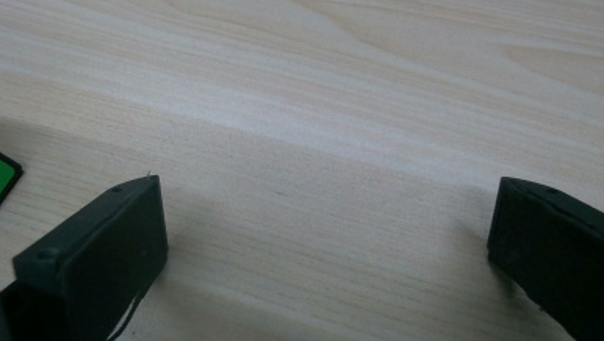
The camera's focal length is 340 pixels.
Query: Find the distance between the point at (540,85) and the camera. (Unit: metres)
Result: 0.127m
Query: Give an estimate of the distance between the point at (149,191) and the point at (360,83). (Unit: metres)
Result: 0.085m
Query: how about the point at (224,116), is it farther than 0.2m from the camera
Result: no
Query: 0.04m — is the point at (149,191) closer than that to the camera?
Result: no
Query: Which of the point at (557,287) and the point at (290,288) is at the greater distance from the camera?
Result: the point at (290,288)
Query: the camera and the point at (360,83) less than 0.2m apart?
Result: yes
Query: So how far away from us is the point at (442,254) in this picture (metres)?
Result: 0.099m
